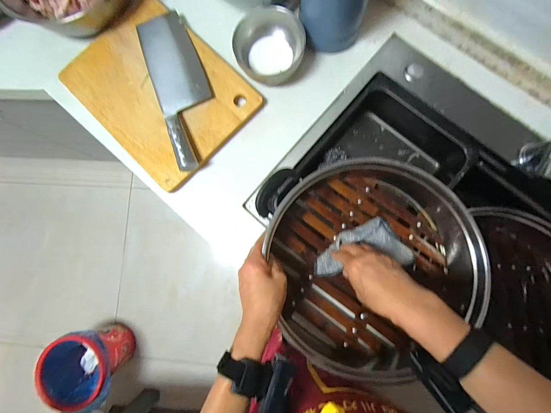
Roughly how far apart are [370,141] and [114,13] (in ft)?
1.91

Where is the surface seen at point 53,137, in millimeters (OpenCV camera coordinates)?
(-1024, -318, 1240)

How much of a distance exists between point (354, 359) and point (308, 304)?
0.11m

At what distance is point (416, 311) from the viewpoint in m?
0.32

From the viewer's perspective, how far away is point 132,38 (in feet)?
1.74

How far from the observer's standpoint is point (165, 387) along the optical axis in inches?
47.40

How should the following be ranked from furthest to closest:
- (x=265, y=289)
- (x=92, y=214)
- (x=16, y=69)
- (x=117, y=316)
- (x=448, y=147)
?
(x=92, y=214)
(x=117, y=316)
(x=16, y=69)
(x=448, y=147)
(x=265, y=289)

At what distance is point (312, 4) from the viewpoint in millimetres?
447

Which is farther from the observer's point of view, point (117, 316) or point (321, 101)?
point (117, 316)

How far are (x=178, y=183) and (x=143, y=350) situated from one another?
1.11 m

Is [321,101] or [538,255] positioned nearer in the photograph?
[321,101]

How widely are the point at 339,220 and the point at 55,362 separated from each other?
47.39 inches

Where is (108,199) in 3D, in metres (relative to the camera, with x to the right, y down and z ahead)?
(-0.963, -0.040, 1.556)

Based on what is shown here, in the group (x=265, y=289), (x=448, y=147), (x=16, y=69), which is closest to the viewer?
(x=265, y=289)

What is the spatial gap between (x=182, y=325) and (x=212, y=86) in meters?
1.12

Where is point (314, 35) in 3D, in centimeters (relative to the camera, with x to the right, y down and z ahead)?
(7.2, -31.4, 49.9)

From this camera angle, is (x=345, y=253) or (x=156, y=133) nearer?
(x=345, y=253)

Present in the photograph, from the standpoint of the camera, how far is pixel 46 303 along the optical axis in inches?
57.60

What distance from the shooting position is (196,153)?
1.654 feet

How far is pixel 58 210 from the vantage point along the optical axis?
1.44 m

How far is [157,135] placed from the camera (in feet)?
1.70

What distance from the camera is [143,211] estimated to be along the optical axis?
4.239 feet

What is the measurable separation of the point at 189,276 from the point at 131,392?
0.59 m
